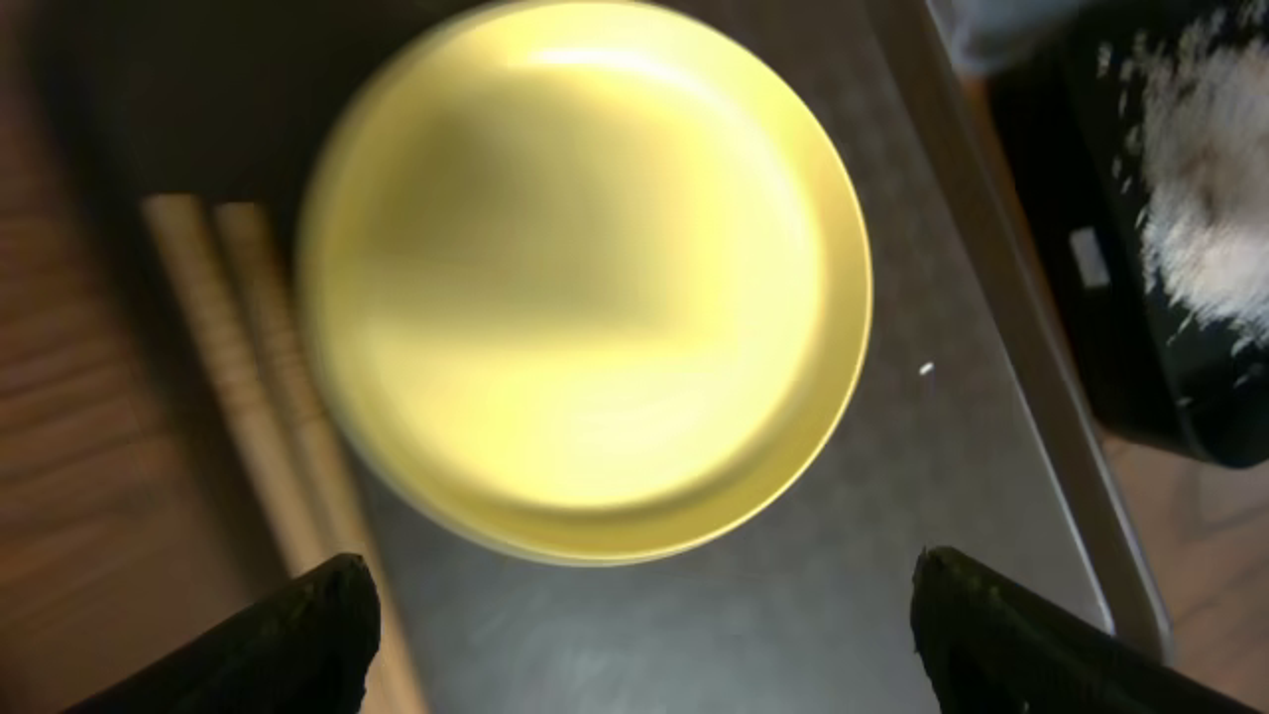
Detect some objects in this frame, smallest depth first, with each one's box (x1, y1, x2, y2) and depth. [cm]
wooden chopstick: [143, 194, 426, 714], 20.5 cm
yellow plate: [299, 0, 872, 563], 22.6 cm
black container: [989, 0, 1269, 468], 23.8 cm
black tray: [38, 0, 1168, 714], 25.8 cm

